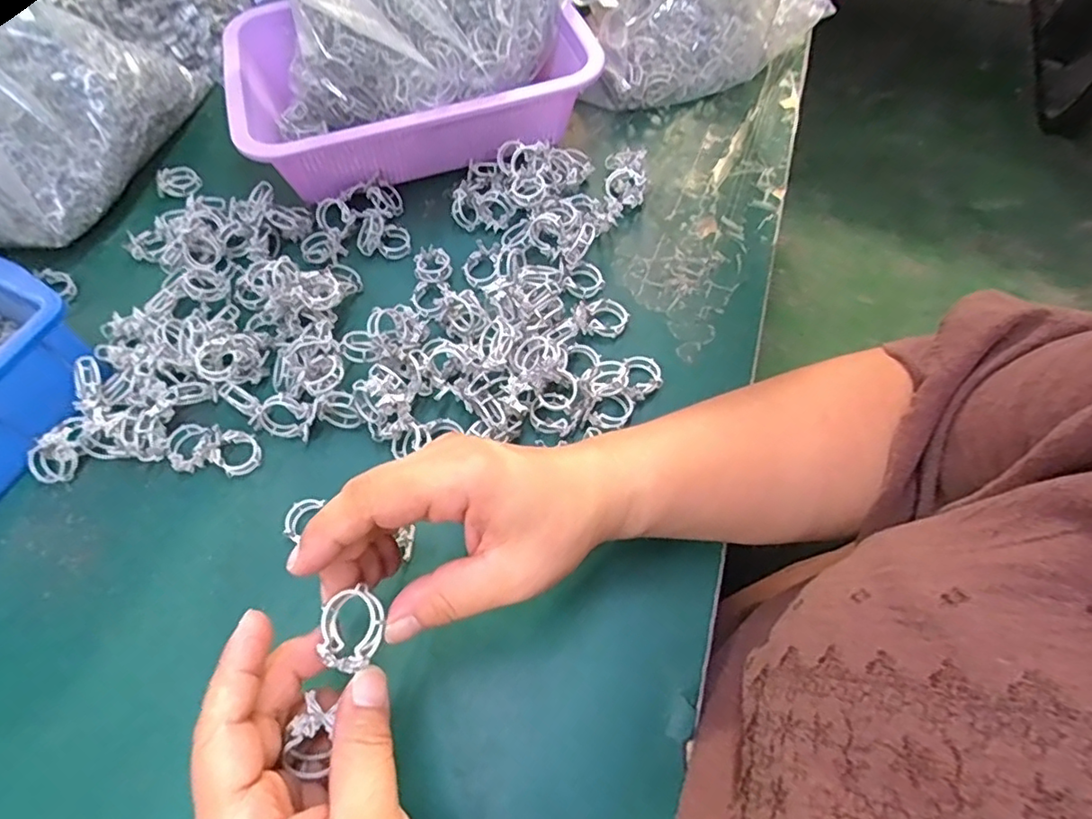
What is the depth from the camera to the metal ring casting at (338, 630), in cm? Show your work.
Edges: (350, 589), (350, 676)
Physical size parallel to the image plane ≈ 3.4 cm
Size in the image = 676 - 589 = 87 px
Focal length ≈ 590 px
Depth = focal length × physical size / size in the image = 590 × 3.4 / 87 = 23.1 cm
